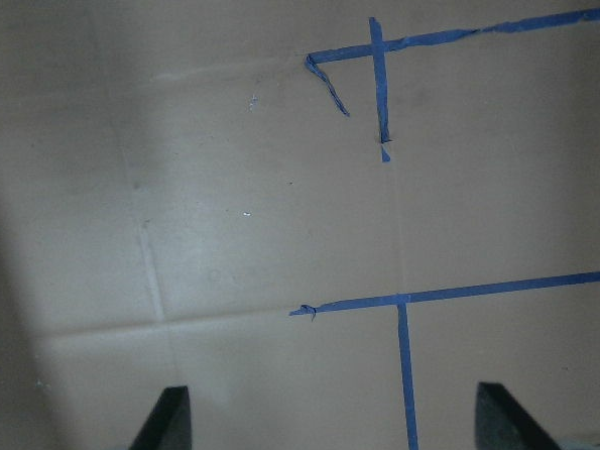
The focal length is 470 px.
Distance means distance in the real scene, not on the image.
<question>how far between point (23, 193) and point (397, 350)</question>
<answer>~0.410 metres</answer>
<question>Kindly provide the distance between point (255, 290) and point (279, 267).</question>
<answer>~0.035 metres</answer>
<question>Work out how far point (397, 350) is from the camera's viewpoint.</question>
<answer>~0.484 metres</answer>
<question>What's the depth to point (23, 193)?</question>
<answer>~0.465 metres</answer>
